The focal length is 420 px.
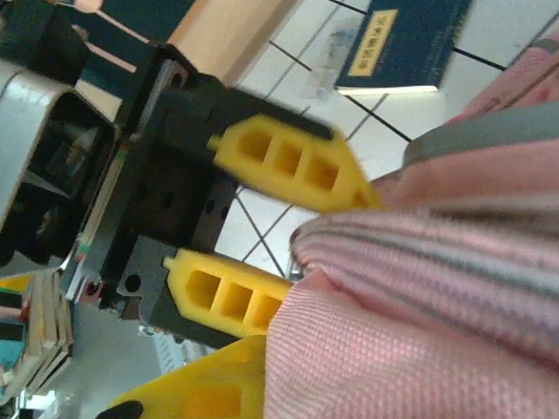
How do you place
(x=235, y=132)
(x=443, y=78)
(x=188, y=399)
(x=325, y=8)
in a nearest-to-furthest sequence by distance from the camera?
1. (x=188, y=399)
2. (x=235, y=132)
3. (x=443, y=78)
4. (x=325, y=8)

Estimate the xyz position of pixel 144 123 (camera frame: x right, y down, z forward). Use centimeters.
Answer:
(-4.8, -3.1, 14.6)

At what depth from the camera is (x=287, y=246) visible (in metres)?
0.488

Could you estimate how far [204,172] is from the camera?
161mm

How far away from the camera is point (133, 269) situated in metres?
0.138

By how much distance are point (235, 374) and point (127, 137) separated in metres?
0.104

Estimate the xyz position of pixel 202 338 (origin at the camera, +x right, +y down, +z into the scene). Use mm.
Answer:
(-25, 41, 131)

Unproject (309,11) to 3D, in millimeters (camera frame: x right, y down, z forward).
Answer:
(47, -311, 644)

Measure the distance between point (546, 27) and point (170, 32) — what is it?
561 millimetres

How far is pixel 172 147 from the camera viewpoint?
0.138 metres

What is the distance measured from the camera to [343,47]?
55.5cm

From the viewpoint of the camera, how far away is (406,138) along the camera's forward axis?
1.408 ft

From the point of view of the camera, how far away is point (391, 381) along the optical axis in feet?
0.193

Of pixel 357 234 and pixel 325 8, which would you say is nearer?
pixel 357 234

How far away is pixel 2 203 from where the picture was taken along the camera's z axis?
78 millimetres

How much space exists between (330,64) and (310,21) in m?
0.119

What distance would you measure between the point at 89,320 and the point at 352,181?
775 mm

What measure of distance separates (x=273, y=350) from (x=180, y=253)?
6.7 cm

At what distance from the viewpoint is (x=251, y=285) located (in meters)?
0.129

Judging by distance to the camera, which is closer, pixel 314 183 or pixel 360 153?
pixel 314 183

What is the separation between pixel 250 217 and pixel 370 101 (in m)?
0.211

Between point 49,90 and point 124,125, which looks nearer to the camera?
point 49,90

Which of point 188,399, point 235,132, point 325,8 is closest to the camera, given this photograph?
point 188,399
